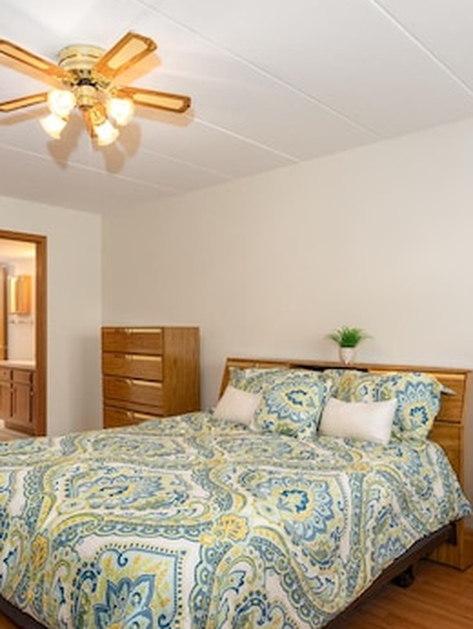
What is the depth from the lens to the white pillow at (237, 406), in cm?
334.2
